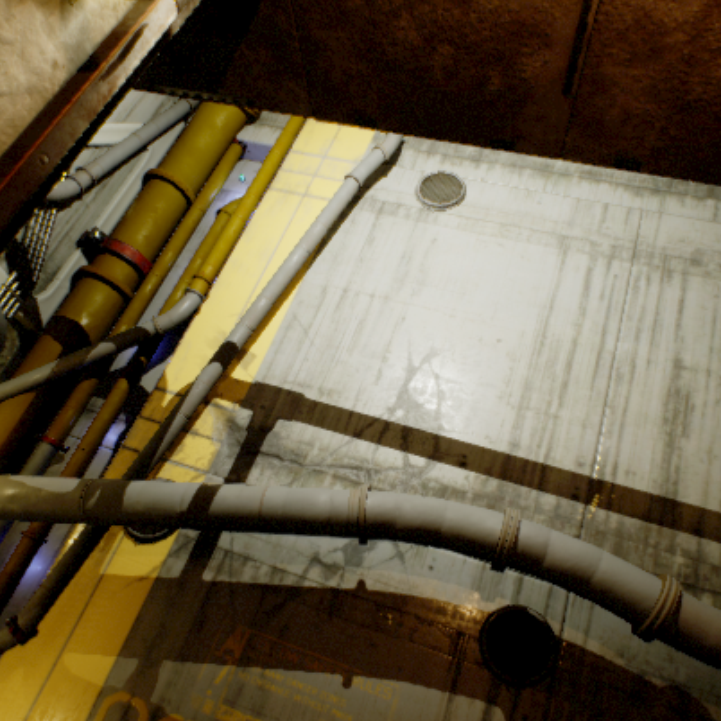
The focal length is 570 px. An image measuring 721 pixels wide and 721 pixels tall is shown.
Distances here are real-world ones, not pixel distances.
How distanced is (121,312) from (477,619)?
7.14m

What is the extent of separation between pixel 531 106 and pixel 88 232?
7.63 m

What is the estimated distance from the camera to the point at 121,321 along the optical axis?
353 inches

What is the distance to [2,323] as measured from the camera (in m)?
7.79

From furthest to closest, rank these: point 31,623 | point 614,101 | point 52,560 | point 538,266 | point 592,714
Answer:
point 538,266 → point 52,560 → point 31,623 → point 592,714 → point 614,101

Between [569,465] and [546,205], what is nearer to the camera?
[569,465]

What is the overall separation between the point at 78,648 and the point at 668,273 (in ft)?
30.1

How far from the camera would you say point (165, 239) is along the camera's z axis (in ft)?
33.0

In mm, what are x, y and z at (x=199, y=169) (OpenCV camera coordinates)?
(-2807, -3306, 10469)

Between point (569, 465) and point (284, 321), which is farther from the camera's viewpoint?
point (284, 321)

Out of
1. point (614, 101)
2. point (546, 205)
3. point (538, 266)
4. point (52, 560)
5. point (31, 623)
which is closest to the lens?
point (614, 101)

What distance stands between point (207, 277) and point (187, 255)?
5.45 ft

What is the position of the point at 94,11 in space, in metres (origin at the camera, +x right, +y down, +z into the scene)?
(-0.73, -0.95, 1.68)

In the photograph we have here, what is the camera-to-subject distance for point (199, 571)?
22.3 ft

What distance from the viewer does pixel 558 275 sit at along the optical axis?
8538 mm

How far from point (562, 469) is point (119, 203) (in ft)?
27.0

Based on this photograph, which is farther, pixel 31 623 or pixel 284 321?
pixel 284 321

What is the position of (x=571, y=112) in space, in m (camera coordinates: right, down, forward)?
(1.45, -1.68, 4.06)

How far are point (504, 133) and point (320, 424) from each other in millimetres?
4451

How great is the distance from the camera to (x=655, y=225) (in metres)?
8.85

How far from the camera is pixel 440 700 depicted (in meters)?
5.79

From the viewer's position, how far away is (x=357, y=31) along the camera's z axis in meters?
4.14

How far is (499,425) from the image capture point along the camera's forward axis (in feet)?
24.2
